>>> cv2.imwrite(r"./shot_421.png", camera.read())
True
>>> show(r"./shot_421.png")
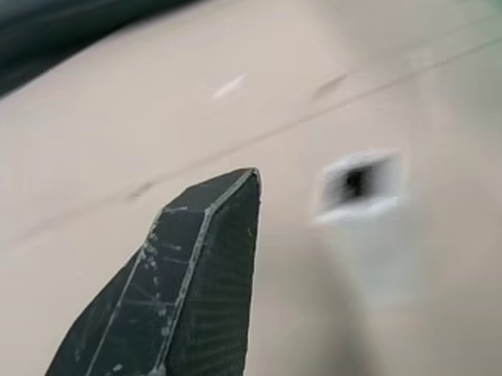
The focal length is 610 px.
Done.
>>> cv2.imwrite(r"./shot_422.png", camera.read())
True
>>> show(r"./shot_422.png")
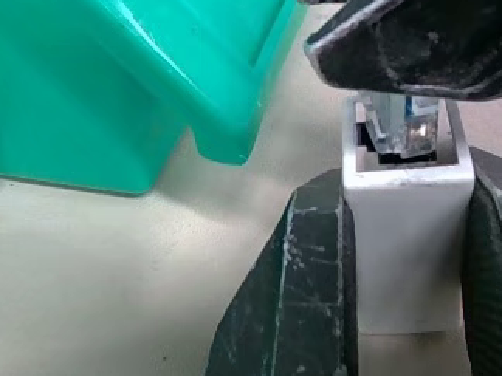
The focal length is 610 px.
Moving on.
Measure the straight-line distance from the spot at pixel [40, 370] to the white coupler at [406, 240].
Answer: About 0.058 metres.
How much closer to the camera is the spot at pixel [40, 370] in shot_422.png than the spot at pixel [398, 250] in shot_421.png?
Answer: 0.034 metres.
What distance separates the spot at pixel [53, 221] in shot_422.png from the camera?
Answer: About 0.120 metres.
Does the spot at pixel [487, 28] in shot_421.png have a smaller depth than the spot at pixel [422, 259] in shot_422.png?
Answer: No.
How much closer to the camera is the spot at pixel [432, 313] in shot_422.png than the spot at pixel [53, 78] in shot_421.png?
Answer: 0.225 metres.
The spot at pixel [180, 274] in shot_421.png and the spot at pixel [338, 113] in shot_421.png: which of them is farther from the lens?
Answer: The spot at pixel [338, 113] in shot_421.png.
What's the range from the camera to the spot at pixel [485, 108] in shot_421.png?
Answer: About 0.170 metres.
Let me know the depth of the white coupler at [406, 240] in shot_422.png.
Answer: About 0.083 metres.
